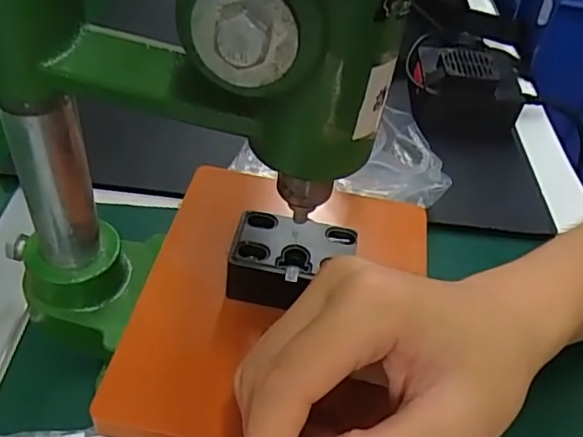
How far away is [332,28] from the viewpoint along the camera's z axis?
15.3cm

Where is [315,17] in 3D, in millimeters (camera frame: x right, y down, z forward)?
(6, -52, 151)

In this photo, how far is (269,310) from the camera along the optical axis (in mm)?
258

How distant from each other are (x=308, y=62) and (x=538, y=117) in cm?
39.3

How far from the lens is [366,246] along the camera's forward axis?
320mm

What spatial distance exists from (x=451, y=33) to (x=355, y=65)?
39.9cm

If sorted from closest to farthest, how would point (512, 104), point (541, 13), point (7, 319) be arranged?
point (7, 319), point (512, 104), point (541, 13)

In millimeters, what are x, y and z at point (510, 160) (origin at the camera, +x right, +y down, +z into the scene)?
(167, -44, 437)

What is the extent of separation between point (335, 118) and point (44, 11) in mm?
99

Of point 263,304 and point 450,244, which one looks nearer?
point 263,304

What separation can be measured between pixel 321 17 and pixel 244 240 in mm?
127

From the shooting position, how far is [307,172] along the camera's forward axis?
190 mm

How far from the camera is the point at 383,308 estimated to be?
0.173 metres

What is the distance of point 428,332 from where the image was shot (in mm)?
177

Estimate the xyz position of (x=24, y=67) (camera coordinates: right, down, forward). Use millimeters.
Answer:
(-87, -49, 186)

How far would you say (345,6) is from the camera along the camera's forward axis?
148mm

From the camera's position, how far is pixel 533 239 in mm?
373

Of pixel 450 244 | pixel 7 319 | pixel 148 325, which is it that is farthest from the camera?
pixel 450 244

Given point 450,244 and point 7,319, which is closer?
point 7,319

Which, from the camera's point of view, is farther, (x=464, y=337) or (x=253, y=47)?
(x=464, y=337)

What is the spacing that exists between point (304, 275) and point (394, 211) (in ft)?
0.325

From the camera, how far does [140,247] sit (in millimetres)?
301

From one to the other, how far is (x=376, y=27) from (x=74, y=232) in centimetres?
16.4
